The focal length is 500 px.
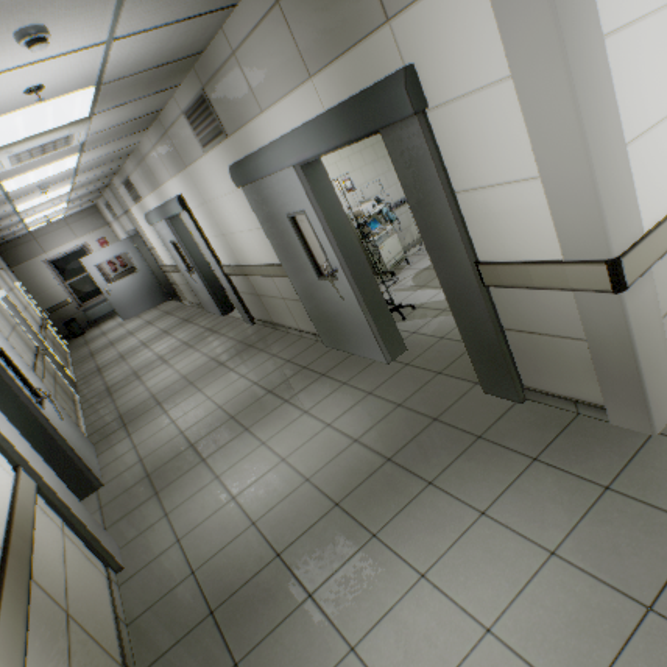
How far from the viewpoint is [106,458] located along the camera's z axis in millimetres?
6383

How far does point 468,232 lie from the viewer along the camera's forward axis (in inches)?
123

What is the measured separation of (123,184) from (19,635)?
10709 millimetres

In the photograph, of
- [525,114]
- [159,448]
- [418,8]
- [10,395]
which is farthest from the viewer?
[159,448]

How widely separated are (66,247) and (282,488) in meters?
15.6

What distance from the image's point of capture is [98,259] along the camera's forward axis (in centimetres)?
1488

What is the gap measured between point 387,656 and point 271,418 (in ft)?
10.2

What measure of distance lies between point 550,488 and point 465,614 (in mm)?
872

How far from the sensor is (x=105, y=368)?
11.0 m

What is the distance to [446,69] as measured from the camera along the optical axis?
8.51 feet

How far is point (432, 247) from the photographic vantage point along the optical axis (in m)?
3.40

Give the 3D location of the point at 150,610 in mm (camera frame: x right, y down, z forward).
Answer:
(-1203, 1866, 3523)

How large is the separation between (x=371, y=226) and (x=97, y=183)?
22.1 feet

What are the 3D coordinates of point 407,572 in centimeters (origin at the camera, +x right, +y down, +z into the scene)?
(43, 133, 273)

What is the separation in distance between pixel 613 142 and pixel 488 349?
1.66m

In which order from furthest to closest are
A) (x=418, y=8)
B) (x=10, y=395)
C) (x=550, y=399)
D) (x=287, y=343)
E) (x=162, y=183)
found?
1. (x=162, y=183)
2. (x=287, y=343)
3. (x=10, y=395)
4. (x=550, y=399)
5. (x=418, y=8)

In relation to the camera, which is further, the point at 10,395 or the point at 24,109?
the point at 10,395

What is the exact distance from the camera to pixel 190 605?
337 centimetres

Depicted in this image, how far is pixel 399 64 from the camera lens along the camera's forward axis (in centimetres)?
286

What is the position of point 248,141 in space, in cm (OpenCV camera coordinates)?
(-80, -189, 509)

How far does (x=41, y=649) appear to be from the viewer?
2.35 m

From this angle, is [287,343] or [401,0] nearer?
[401,0]

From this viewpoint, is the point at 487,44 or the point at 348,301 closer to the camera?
the point at 487,44
